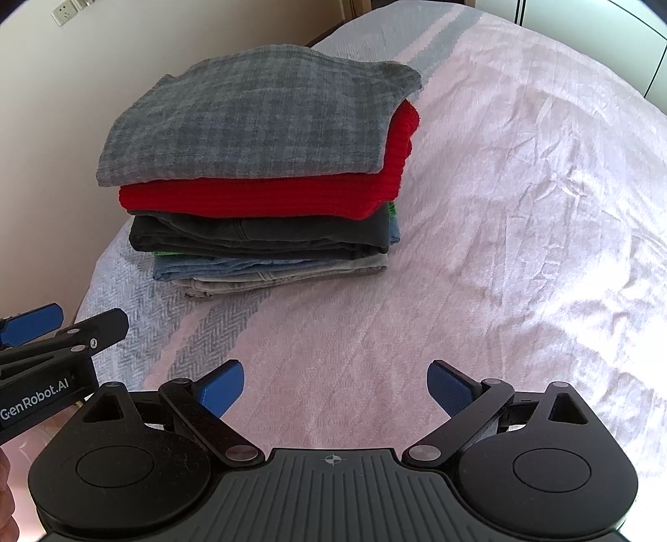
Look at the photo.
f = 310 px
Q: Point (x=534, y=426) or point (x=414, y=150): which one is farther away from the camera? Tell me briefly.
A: Point (x=414, y=150) is farther.
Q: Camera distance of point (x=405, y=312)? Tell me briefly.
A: Close to 37.2 centimetres.
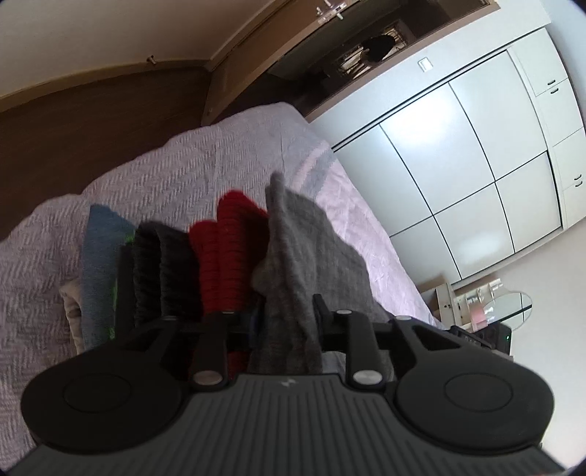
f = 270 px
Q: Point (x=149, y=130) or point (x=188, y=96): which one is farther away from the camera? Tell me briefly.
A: Point (x=188, y=96) is farther.
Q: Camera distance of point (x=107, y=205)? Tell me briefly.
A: Close to 29.4 centimetres.
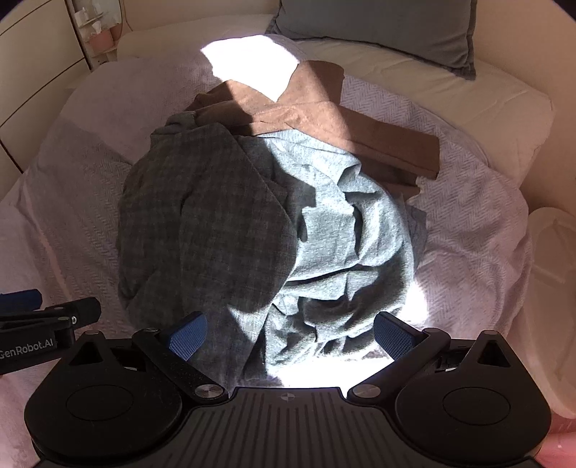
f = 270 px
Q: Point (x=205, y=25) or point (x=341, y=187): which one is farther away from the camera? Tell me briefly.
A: Point (x=205, y=25) is farther.
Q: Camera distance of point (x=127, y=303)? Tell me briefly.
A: Close to 26.2 centimetres.
